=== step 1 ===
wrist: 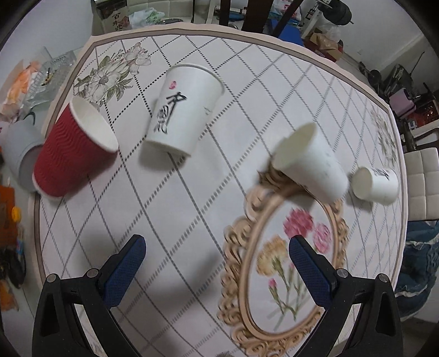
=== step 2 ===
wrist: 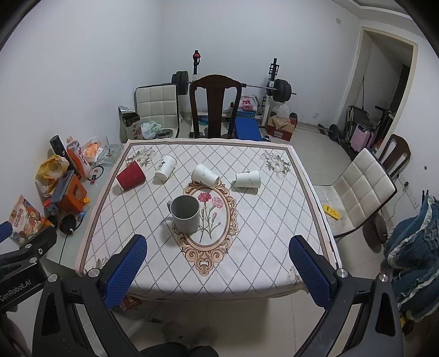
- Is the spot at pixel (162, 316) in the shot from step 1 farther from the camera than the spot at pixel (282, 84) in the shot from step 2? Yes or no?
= No.
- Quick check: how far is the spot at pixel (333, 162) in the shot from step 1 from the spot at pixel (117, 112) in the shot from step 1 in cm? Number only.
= 28.5
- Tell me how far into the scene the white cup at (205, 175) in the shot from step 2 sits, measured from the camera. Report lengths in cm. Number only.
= 62.4
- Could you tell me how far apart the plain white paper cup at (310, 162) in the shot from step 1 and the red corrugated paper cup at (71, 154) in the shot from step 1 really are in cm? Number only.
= 24.4
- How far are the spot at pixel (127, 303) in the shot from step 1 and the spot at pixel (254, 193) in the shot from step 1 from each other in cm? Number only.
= 22.9
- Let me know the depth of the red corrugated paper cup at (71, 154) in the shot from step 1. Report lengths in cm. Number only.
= 12.4
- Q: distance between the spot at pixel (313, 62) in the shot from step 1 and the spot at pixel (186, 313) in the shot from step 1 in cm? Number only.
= 51.5
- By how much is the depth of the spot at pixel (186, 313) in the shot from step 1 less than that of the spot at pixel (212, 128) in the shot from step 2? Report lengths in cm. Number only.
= 129.7
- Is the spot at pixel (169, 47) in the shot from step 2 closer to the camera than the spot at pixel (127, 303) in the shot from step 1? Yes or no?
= No.
